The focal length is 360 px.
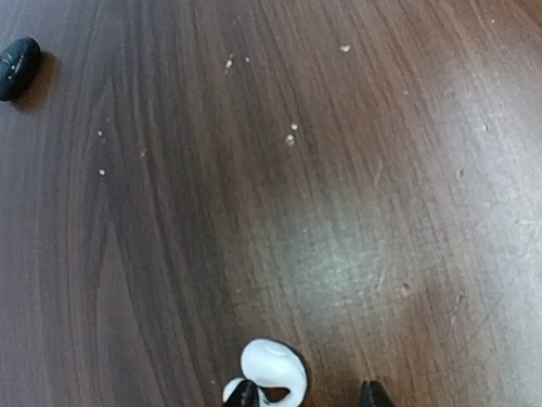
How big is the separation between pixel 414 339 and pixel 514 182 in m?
0.059

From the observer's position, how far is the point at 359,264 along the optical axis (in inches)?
4.32

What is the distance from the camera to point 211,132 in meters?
0.142

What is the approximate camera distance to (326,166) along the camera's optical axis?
0.122 metres

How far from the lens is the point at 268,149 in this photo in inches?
5.16

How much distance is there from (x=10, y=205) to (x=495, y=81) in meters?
0.251

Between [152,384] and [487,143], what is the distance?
0.148 meters

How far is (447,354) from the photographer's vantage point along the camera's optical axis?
93 mm

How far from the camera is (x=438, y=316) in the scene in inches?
3.83

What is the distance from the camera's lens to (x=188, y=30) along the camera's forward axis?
0.542ft

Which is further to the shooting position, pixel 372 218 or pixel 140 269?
pixel 140 269

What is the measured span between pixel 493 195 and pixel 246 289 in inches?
3.41

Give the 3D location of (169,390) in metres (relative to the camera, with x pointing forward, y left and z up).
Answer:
(0.119, 0.039, -0.068)

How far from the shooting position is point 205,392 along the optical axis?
0.115 m

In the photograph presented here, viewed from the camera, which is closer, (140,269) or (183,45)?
(140,269)

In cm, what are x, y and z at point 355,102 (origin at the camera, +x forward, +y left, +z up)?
(12.5, -3.0, 3.6)

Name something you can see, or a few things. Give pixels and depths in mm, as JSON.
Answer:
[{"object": "white earbud", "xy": [272, 380], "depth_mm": 107}]

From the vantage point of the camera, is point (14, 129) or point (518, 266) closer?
point (518, 266)
